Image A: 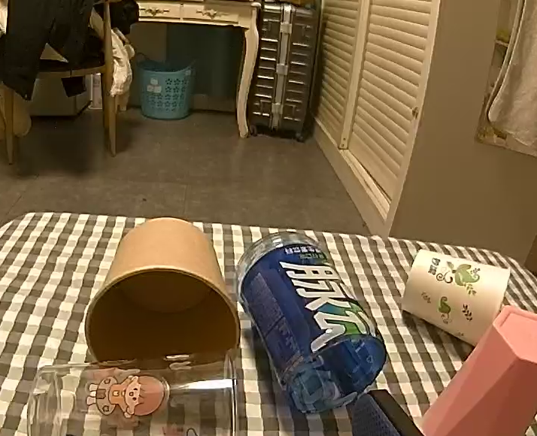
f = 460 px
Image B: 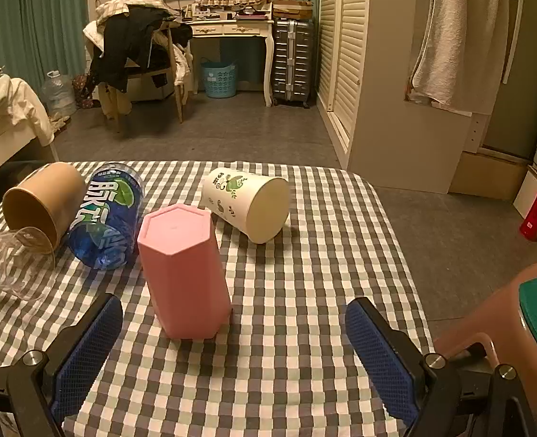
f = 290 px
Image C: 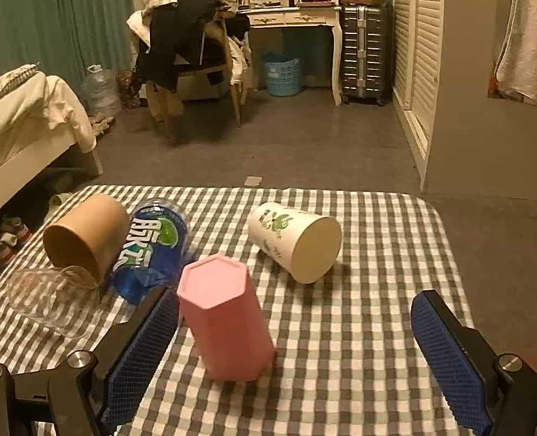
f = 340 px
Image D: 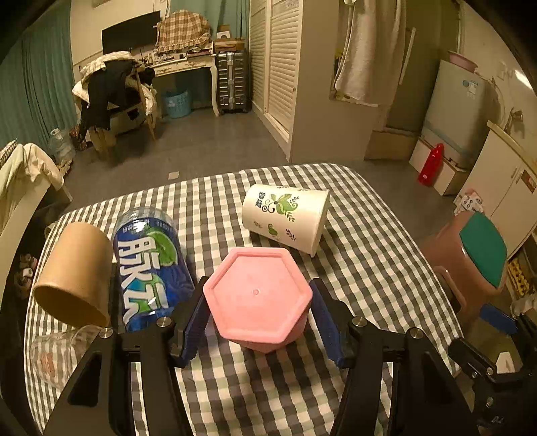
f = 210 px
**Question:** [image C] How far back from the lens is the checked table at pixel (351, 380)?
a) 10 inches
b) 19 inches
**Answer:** a) 10 inches

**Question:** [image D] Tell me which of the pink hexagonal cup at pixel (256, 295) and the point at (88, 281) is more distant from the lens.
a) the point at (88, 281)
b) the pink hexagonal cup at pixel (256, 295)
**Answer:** a) the point at (88, 281)

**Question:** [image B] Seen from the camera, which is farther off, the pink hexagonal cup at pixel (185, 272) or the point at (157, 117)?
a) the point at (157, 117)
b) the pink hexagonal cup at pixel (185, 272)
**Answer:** a) the point at (157, 117)

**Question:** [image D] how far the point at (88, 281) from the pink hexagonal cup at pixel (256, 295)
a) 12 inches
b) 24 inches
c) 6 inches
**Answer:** c) 6 inches

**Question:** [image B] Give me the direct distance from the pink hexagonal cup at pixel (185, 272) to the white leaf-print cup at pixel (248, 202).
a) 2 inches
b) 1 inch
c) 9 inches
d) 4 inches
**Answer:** d) 4 inches

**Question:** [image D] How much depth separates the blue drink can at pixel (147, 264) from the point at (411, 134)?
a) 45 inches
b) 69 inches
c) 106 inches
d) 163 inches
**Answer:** a) 45 inches

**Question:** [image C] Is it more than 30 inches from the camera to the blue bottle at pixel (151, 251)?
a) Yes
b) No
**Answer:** b) No

